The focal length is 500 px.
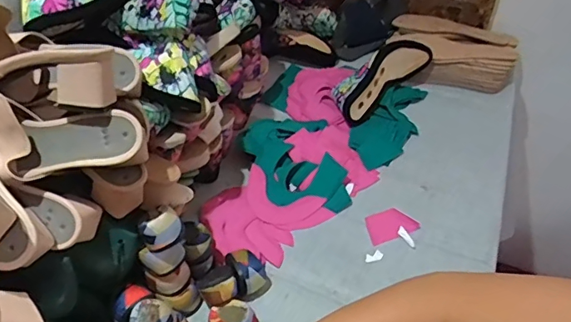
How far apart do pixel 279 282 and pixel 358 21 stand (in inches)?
26.68

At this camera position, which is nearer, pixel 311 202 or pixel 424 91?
pixel 311 202

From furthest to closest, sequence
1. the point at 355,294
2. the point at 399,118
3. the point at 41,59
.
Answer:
the point at 399,118 > the point at 355,294 > the point at 41,59

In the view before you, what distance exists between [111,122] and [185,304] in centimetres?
26.4

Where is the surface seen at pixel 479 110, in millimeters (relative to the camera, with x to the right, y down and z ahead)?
(388, -100, 991)

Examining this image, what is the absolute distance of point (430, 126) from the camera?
0.931 meters

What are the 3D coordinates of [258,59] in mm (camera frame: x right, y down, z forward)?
(-48, -182, 906)

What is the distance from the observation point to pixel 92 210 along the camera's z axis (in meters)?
0.569

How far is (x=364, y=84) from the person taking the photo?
36.73 inches

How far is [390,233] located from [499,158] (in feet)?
0.903

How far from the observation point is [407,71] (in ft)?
3.331

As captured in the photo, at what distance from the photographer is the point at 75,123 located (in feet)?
1.748

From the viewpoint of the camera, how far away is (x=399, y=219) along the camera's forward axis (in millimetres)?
773

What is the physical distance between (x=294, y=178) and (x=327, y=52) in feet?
1.275

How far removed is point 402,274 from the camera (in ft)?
2.327

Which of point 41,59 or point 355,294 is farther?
point 355,294

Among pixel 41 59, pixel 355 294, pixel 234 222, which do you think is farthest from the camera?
pixel 234 222

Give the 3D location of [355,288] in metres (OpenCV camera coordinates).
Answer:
(0.097, 0.177, 0.681)

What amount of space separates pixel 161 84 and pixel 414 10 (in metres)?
0.719

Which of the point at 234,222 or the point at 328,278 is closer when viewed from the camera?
the point at 328,278

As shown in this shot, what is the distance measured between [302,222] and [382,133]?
0.248 metres

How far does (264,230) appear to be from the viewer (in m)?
0.761

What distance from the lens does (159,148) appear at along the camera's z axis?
0.659 metres
